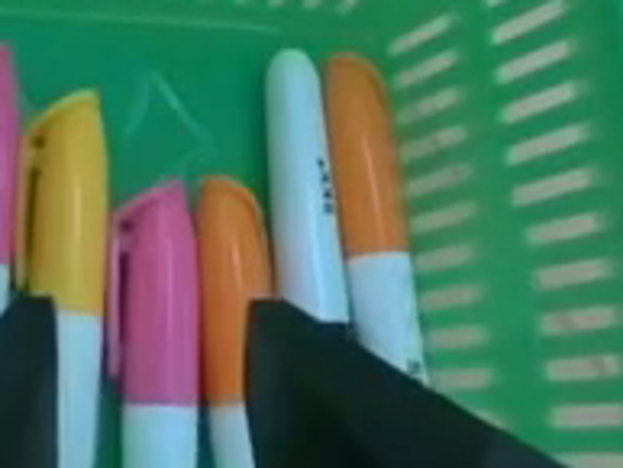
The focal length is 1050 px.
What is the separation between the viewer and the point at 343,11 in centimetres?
19.9

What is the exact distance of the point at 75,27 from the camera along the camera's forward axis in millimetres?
185

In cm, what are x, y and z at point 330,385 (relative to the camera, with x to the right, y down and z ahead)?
(0.1, 1.2, 8.7)

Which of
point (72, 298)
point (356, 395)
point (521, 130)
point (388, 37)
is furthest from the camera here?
point (388, 37)

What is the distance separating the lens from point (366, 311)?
7.43 inches

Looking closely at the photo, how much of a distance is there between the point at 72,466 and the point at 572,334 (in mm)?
79

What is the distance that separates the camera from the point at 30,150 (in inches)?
6.75

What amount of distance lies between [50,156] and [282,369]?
0.090 metres

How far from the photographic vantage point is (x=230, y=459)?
174mm

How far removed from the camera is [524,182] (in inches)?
7.21

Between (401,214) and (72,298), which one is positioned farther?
(401,214)

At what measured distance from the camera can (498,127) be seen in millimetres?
188

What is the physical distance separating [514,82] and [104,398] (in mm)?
86

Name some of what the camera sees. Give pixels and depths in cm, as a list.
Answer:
- green bin (311, 150): 19.2 cm

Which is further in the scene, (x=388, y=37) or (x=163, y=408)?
(x=388, y=37)

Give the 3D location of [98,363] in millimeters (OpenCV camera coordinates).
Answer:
(-34, 21, 166)

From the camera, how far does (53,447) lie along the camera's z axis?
8.9cm

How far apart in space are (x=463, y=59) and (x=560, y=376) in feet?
0.184
